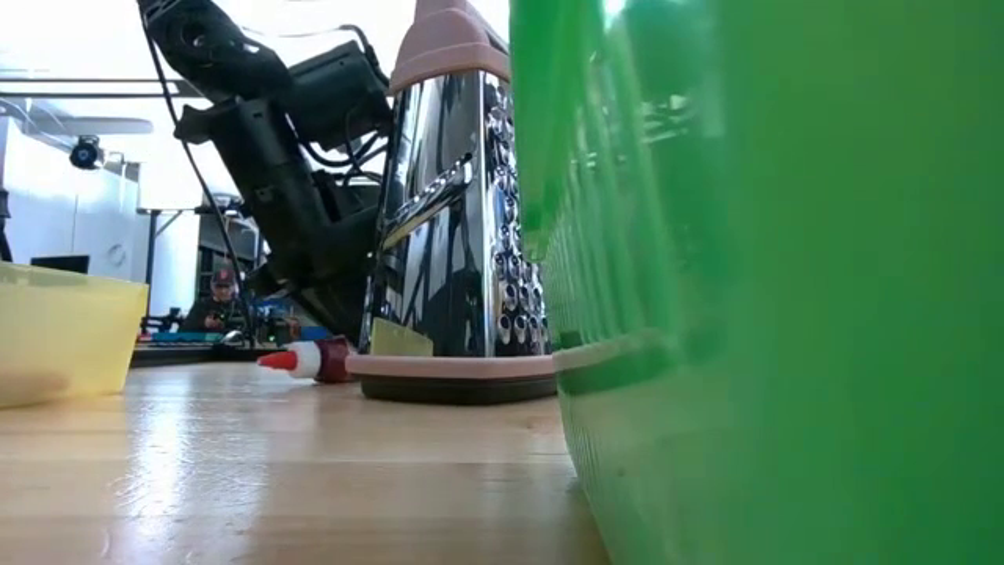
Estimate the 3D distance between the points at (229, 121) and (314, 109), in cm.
5.8
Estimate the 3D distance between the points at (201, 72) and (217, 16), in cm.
4.2
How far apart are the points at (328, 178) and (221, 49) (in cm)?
10.9
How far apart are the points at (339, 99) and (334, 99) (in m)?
0.003
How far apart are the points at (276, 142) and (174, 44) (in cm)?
9.2
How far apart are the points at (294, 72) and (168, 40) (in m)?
0.09
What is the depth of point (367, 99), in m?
0.37
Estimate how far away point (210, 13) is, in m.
0.37
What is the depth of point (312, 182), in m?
0.39
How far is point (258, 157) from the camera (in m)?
0.36
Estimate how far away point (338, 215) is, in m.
0.40
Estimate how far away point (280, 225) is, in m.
0.37
